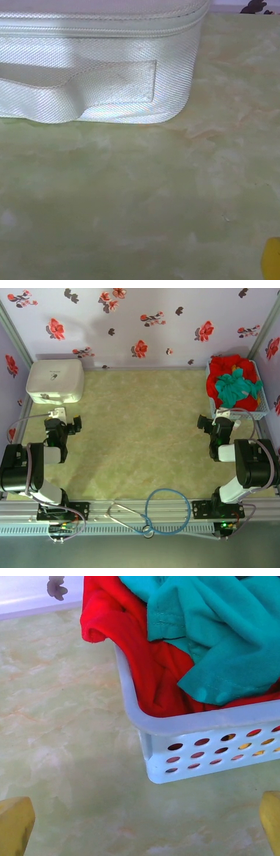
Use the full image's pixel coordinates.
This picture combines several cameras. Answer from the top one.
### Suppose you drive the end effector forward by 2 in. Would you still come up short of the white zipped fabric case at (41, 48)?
Yes

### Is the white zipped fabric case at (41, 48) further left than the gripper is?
Yes

